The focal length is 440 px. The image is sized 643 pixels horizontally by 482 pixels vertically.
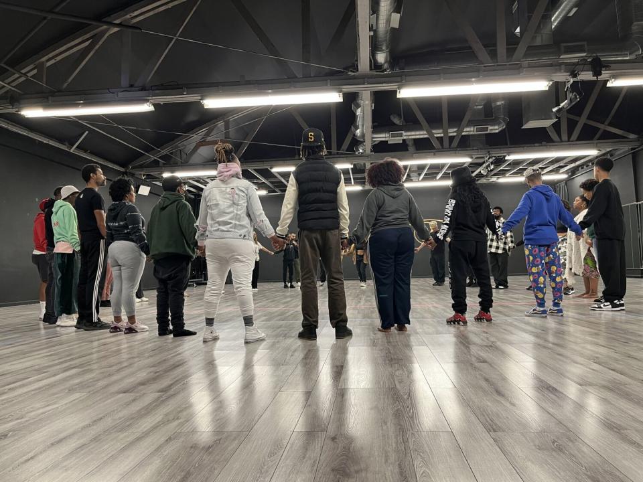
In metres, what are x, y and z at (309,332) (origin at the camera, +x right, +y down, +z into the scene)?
(-0.10, 0.71, 3.44)

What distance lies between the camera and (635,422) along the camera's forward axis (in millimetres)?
1448

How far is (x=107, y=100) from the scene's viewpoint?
7.21 meters

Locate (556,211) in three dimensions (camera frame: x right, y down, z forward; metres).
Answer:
(2.37, -0.30, 4.46)

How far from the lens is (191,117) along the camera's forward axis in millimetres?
10922

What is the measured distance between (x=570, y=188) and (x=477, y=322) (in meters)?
14.4

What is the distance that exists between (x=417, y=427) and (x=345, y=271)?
51.2 ft

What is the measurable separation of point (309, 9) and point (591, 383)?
6.48m

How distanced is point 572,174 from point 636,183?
3.59m

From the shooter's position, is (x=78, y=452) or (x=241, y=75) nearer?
(x=78, y=452)

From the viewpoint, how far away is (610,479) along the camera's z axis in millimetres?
1062

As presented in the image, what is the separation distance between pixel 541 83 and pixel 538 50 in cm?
258

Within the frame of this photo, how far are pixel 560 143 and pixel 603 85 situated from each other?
2.00m

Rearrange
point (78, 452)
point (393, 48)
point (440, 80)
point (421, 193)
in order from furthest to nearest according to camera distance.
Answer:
point (421, 193)
point (393, 48)
point (440, 80)
point (78, 452)

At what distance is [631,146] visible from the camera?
11.8 m

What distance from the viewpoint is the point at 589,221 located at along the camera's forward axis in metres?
4.49

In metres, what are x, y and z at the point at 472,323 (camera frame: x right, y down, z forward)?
(1.40, 0.76, 4.11)

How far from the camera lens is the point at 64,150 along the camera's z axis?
995cm

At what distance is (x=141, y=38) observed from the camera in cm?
774

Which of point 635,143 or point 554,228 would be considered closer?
point 554,228

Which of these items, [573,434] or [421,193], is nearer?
[573,434]

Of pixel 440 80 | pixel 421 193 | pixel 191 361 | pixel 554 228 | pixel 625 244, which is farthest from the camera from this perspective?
pixel 421 193

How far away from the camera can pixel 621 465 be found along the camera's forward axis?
3.73 feet
